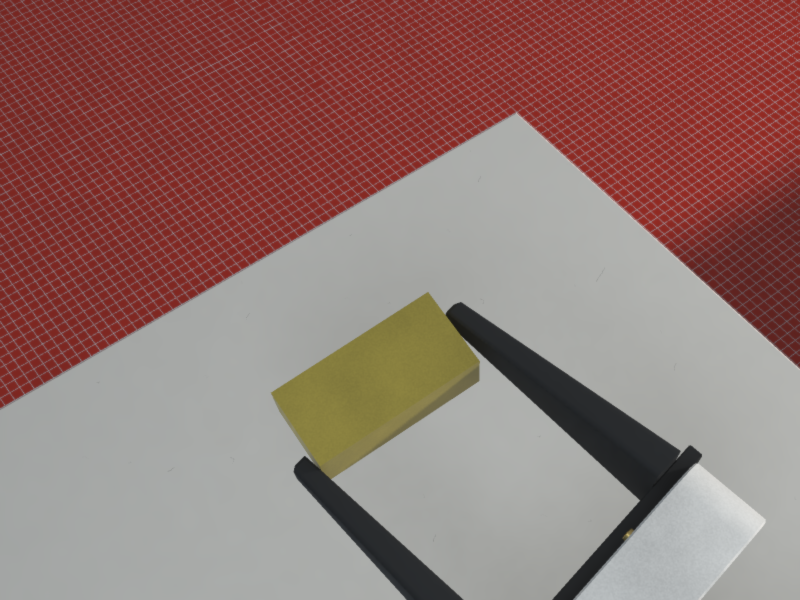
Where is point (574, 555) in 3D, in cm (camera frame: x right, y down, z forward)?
(8.2, 12.0, 59.8)

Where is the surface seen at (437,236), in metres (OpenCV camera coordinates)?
(0.021, -0.035, 0.707)

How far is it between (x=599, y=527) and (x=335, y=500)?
19.6 centimetres

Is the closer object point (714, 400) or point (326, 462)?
point (326, 462)

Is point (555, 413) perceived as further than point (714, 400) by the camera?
No

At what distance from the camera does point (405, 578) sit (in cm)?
43.7

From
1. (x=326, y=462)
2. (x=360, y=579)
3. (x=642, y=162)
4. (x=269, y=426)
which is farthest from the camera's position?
(x=642, y=162)

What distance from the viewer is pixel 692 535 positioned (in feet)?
1.42

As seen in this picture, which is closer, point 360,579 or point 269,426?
point 360,579

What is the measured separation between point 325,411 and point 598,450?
102 mm

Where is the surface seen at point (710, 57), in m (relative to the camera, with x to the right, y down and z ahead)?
(0.496, -0.387, 2.028)

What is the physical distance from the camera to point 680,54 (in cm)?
203.1

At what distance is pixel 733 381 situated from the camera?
0.66 m

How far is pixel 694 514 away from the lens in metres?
0.43

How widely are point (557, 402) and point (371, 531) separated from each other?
0.08 m

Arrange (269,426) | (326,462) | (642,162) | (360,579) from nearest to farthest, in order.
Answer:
(326,462) < (360,579) < (269,426) < (642,162)

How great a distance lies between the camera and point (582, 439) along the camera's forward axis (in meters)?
0.47

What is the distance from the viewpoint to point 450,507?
2.005 feet

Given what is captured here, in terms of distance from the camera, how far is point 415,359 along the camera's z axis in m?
0.47

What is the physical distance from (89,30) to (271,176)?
43.4 cm

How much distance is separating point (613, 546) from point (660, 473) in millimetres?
31

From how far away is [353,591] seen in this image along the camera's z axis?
58.6 centimetres

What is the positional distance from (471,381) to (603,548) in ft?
0.27
